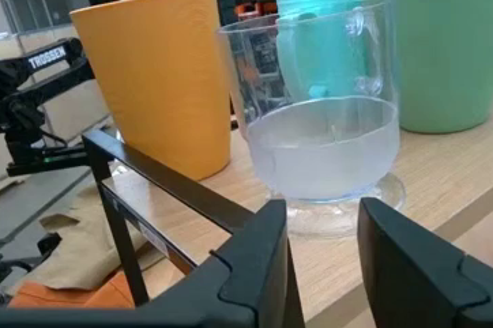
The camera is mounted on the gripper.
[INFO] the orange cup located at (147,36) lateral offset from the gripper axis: Left by 7 cm.
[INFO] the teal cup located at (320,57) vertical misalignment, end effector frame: Up by 3 cm.
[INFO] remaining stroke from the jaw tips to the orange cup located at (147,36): 12 cm.
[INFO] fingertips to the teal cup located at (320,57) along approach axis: 6 cm.
